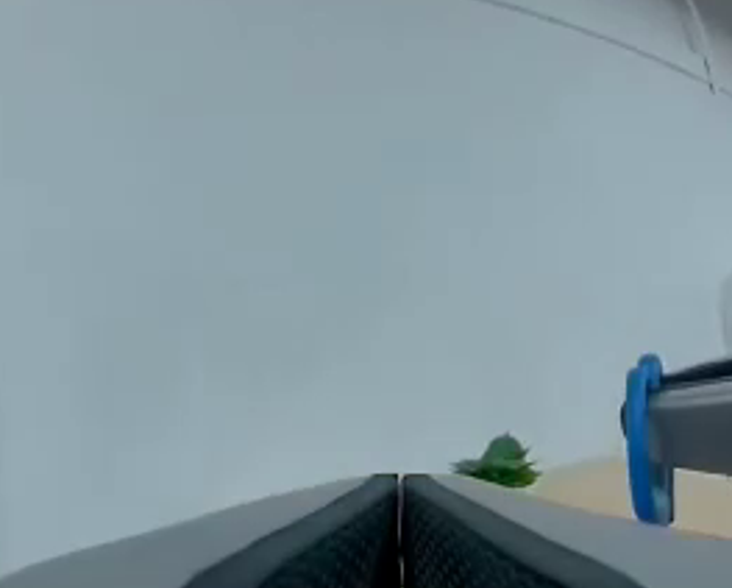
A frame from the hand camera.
Compute the depth of the spot at (627, 268) in camera coordinates. Tell me briefly.
The depth is 1071 millimeters.
Give me the depth of the spot at (137, 419). Tell me briefly.
Depth: 723 millimeters.
Is the gap between the camera and the spot at (713, 369) smaller than 62 millimeters?
Nope.
Compute the depth of the spot at (343, 190) in camera coordinates. Tell me briefly.
That's 884 millimeters.
Given 1000 millimeters, is the spot at (293, 430) nearer the camera than that?
Yep.
